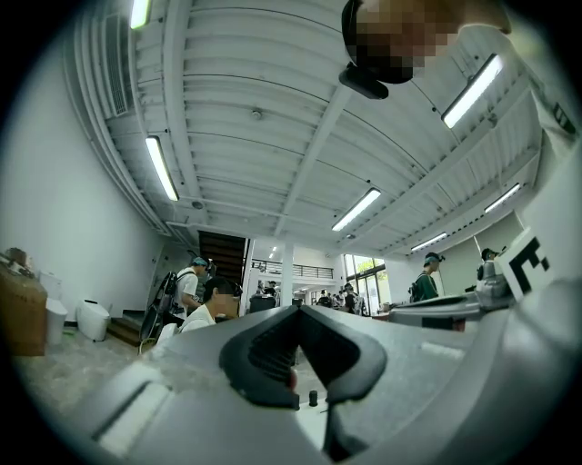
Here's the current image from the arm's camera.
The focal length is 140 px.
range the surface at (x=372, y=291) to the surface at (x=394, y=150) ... 585.1 cm.
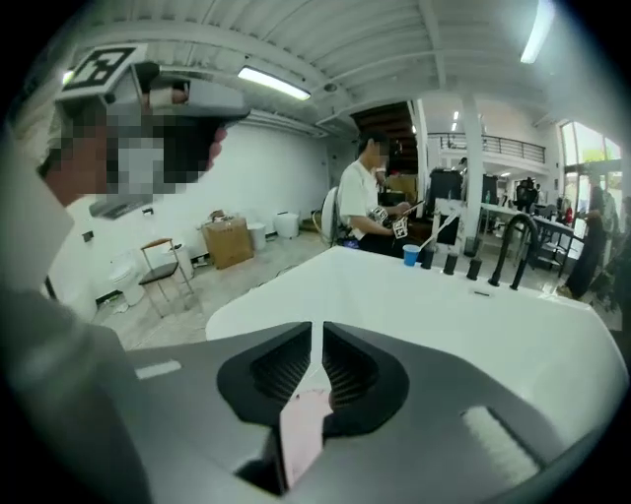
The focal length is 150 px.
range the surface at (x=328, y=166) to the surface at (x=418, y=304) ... 448.3 cm.
